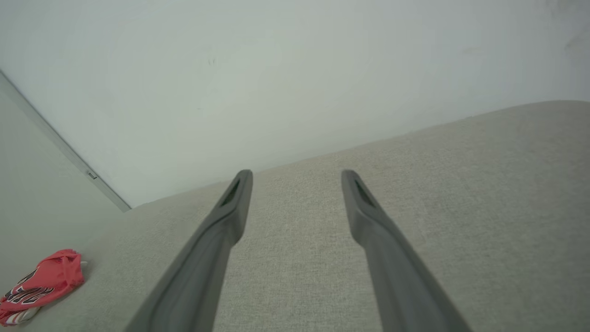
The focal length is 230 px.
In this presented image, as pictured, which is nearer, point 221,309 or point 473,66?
point 221,309

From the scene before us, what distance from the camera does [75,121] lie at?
0.71 metres

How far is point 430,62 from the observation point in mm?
474

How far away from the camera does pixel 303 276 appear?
236mm

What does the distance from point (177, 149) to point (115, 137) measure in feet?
0.71

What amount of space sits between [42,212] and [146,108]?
0.47m

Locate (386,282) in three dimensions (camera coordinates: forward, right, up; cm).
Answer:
(6.3, 2.6, -3.4)

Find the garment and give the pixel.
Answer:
(44, 283)

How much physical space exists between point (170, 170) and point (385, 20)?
0.74 metres

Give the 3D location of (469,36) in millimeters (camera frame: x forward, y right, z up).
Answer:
(440, 357, 259)

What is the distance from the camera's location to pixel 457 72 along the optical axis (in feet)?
1.56

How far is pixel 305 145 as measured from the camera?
2.054 feet

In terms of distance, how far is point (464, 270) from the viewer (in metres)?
0.18

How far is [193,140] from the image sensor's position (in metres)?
0.68

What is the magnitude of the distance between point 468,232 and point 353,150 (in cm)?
24.1

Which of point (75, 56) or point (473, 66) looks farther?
point (75, 56)

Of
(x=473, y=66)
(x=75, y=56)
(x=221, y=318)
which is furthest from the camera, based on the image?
(x=75, y=56)

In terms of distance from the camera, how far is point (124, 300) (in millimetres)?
308
